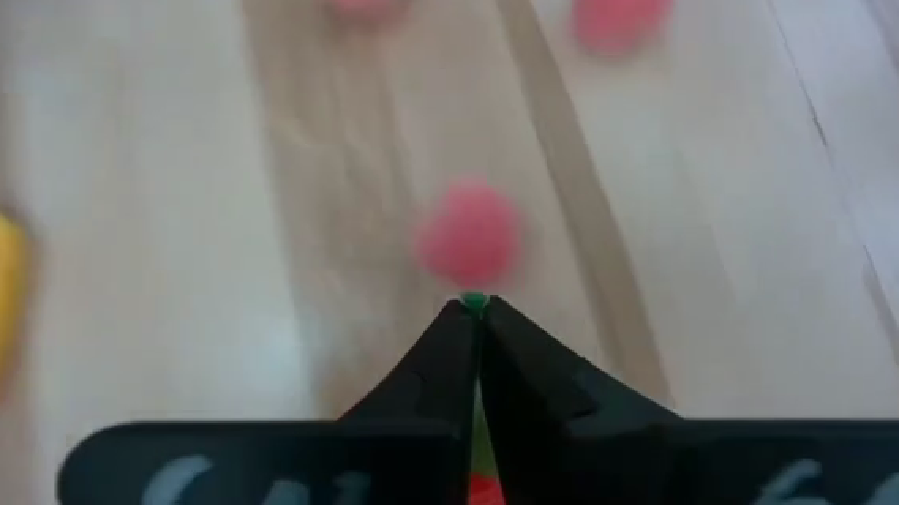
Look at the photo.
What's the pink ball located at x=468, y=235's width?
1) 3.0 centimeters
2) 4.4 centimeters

1

